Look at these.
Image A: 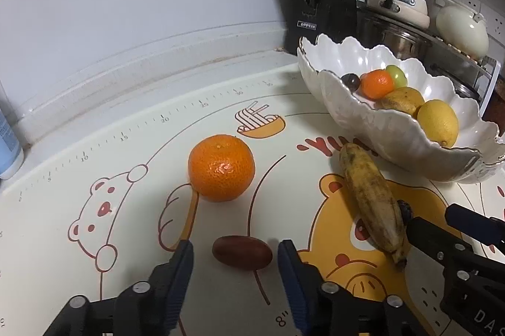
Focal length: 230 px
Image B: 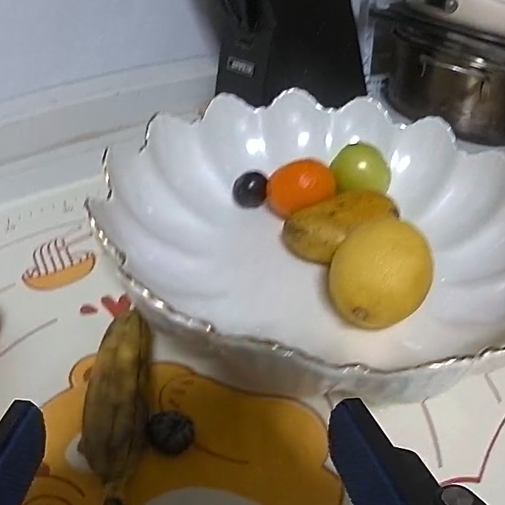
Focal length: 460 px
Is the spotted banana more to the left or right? Left.
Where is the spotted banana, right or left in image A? Right.
